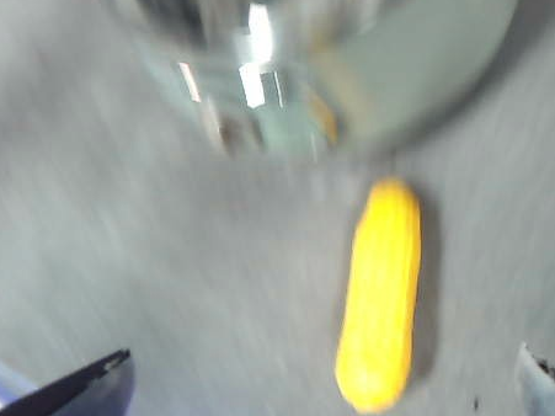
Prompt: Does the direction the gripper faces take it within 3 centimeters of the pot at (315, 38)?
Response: No

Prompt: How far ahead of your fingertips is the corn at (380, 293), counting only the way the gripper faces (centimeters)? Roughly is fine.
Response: Projected onto the approach axis, the distance from the fingertips to the corn at (380, 293) comes to 18 centimeters.

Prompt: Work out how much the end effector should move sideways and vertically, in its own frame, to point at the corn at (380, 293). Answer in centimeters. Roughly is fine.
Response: In the gripper's frame, pointing the fingers straight at the corn at (380, 293) calls for a shift of 2 centimeters right and 6 centimeters down.

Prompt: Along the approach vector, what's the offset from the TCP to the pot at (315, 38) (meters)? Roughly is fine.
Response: To be level with the pot at (315, 38), the gripper must still advance 0.17 meters.

